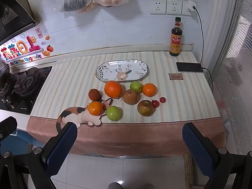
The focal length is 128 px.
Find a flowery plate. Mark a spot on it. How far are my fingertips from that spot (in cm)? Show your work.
Where the fingertips would meet: pixel (130, 122), depth ≈ 12.9 cm
Flowery plate: pixel (103, 72), depth ≈ 69.1 cm
Forward = object depth - fingertip depth = 69.1 - 12.9 = 56.2 cm
Right of the fingertips ≈ -14.3 cm
Down from the fingertips ≈ -11.4 cm
Straight-line distance = sqrt(forward^2 + right^2 + down^2) = sqrt(56.2^2 + (-14.3)^2 + (-11.4)^2) = 59.1 cm
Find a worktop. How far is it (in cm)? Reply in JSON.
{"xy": [64, 91], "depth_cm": 64.6}
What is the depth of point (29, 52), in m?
0.773
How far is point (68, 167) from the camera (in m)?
1.022
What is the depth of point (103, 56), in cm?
80.2
